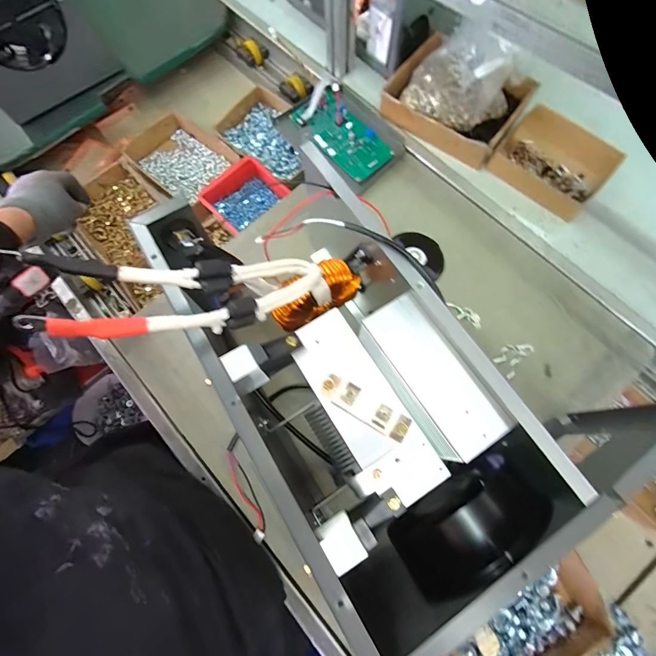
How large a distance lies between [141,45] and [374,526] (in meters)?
1.16

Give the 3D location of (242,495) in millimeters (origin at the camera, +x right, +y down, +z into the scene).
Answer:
(-120, 236, 495)

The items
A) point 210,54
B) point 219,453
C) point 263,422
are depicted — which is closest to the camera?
point 263,422

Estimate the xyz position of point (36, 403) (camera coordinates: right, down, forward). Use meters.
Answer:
(-0.750, 0.195, 0.906)

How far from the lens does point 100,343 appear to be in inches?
21.53

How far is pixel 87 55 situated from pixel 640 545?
4.742 ft

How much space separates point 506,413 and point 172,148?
0.80 m

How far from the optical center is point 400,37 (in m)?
0.61

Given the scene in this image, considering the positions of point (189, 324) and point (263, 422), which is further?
point (263, 422)

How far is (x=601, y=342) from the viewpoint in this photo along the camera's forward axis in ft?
1.74

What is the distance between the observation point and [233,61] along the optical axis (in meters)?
0.79

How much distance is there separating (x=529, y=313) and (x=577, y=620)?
0.43 m

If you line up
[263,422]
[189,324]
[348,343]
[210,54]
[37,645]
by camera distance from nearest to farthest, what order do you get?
[37,645]
[189,324]
[348,343]
[263,422]
[210,54]

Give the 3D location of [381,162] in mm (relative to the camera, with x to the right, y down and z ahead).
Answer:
(95, -295, 626)

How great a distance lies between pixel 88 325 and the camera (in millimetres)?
243

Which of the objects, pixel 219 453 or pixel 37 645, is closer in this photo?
pixel 37 645

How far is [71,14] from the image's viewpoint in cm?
77.5

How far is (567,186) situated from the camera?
1.962 feet

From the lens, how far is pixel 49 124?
26.74 inches

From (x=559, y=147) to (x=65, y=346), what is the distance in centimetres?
106.1

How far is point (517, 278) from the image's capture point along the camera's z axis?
56.6cm

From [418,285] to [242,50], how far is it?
782 millimetres

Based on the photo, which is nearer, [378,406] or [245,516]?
[378,406]
